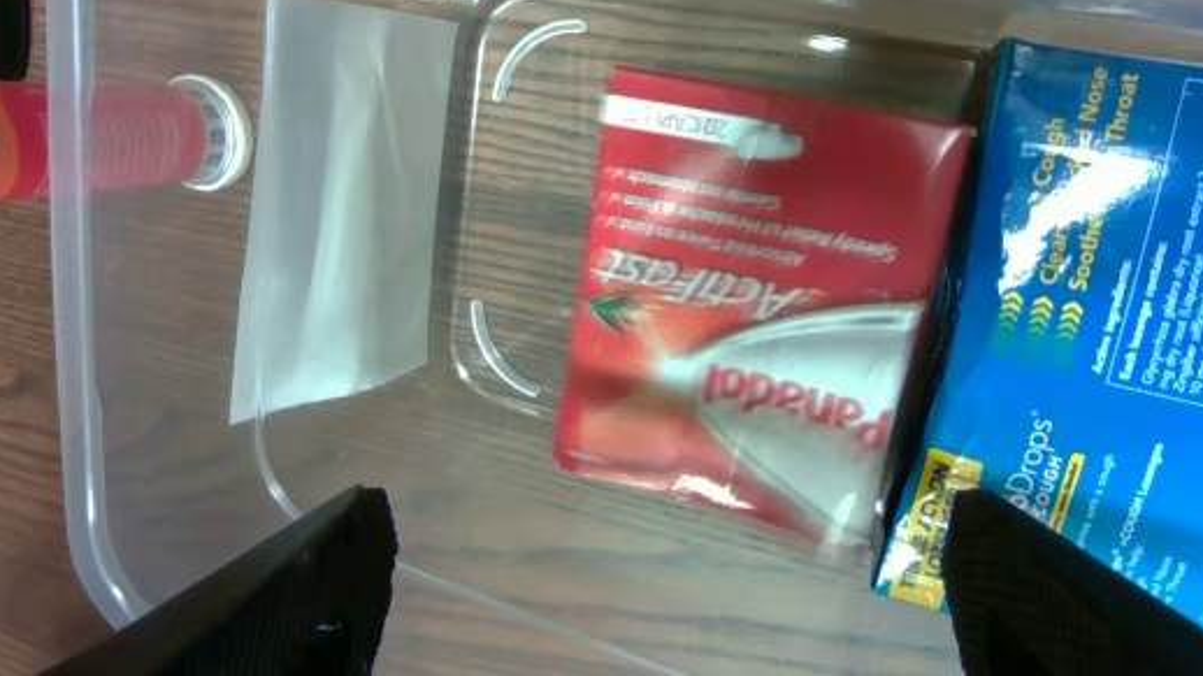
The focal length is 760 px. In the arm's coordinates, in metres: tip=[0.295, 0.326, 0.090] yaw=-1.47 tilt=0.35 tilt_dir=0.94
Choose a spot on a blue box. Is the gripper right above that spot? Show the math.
Blue box: at (1171, 400)
Going straight down, the gripper lands at: (740, 368)
Error right in the picture ≈ 0.077 m
Error up in the picture ≈ 0.003 m
Picture right, in the arm's axes = (cos(yaw), sin(yaw)) = (cos(-1.47), sin(-1.47)) = (0.101, -0.995)
Picture up, in the arm's axes = (-sin(yaw), cos(yaw)) = (0.995, 0.101)
Move = error right · picture right + error up · picture up = 0.077 · (0.101, -0.995) + 0.003 · (0.995, 0.101) = (0.011, -0.076) m
Goal = tip + move = (0.295, 0.326) + (0.011, -0.076) = (0.306, 0.250) m
Length of the move = √(0.011² + (-0.076)²) = 0.077 m
Lined up (within 0.02 m)? 0.077 ≥ 0.02, so no
